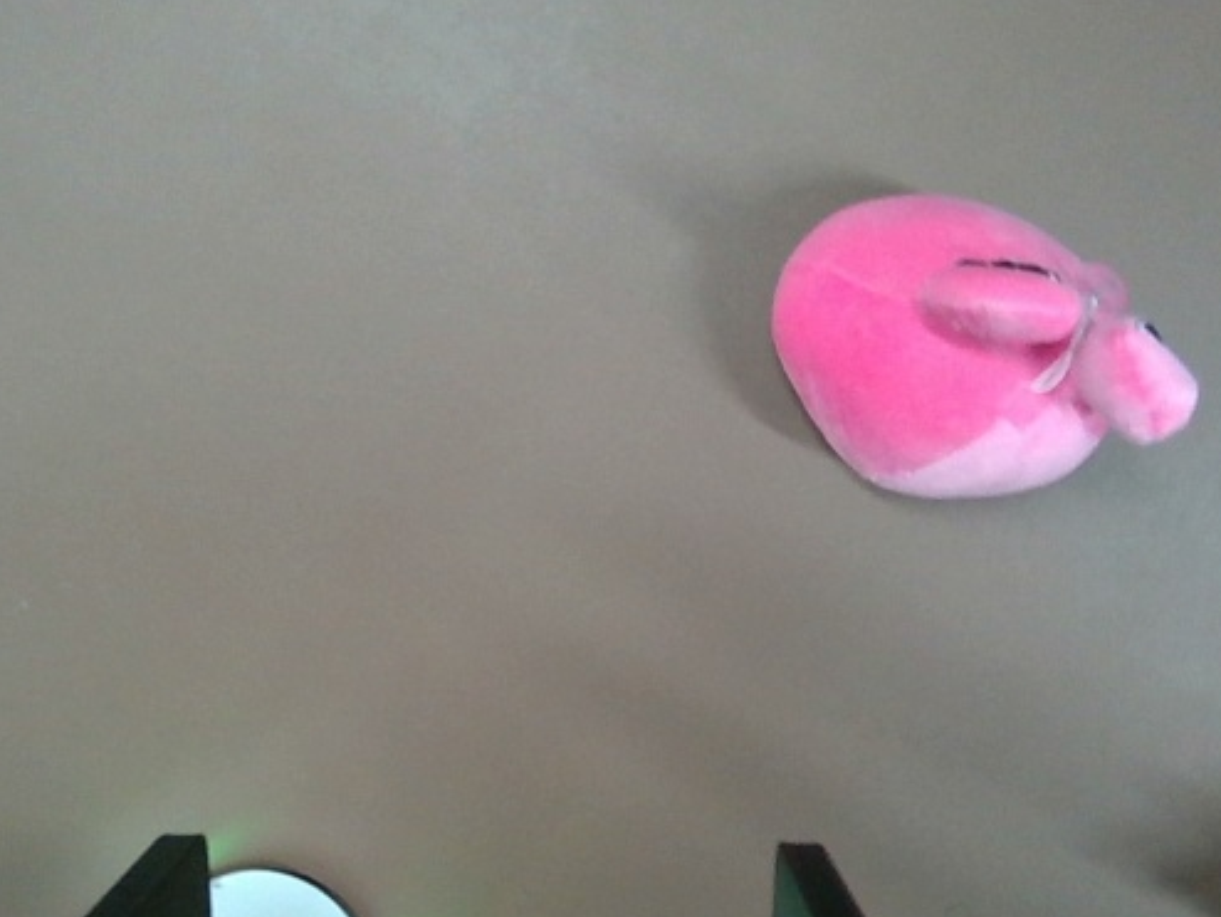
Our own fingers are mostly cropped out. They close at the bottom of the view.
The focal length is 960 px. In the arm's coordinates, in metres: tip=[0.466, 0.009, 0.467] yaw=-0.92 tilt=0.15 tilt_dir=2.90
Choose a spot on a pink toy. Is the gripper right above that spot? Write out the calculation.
Pink toy: at (960, 357)
Spot straight below the gripper: (618, 508)
Error right in the picture: about 0.164 m
Error up in the picture: about 0.090 m
Picture right, in the arm's axes = (cos(yaw), sin(yaw)) = (cos(-0.92), sin(-0.92)) = (0.606, -0.796)
Picture up, in the arm's axes = (-sin(yaw), cos(yaw)) = (0.796, 0.606)
Move = error right * picture right + error up * picture up = 0.164 * (0.606, -0.796) + 0.090 * (0.796, 0.606) = (0.171, -0.076) m
New position = tip + move = (0.466, 0.009) + (0.171, -0.076) = (0.637, -0.067) m
Length of the move = sqrt(0.171^2 + (-0.076)^2) = 0.187 m
Lined up (within 0.02 m)? 0.187 >= 0.02, so no
